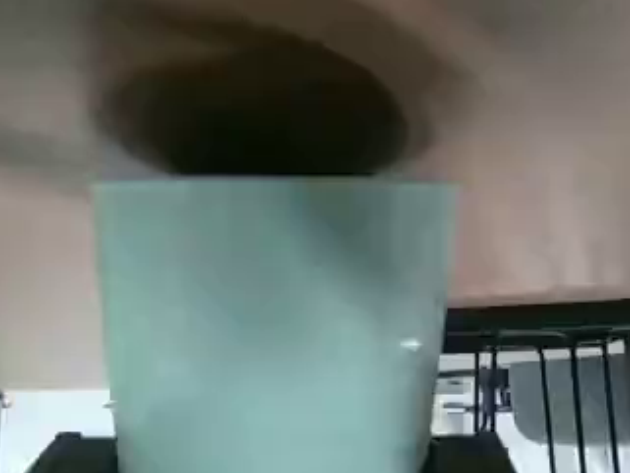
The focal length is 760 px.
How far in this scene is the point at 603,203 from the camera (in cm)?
21.2

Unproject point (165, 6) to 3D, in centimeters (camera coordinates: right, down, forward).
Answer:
(-2.1, -3.2, 10.5)

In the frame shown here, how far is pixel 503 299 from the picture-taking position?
381 mm

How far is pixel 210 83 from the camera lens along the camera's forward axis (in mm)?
129

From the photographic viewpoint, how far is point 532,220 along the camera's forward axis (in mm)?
229

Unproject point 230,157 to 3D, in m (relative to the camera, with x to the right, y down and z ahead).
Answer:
(-0.018, -0.017, 0.165)

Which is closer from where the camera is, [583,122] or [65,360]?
[583,122]

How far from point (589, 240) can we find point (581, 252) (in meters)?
0.019

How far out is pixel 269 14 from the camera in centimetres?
10.8

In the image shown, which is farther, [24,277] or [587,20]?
[24,277]

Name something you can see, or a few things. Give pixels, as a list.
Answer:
- green IKEA cup (271, 401)

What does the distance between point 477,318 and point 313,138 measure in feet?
0.881

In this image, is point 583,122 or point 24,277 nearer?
point 583,122

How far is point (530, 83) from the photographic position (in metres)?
0.134

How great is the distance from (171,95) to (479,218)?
0.119 metres

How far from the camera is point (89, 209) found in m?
0.200

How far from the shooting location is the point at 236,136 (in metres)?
0.153

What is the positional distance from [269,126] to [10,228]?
4.12 inches
